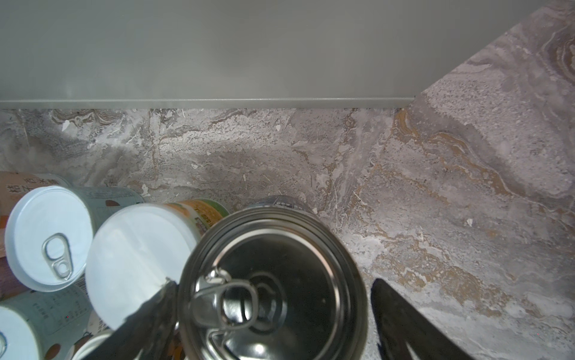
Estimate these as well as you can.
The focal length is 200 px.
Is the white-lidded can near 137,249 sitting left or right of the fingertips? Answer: Left
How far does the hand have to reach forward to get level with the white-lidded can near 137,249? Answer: ~2.9 centimetres
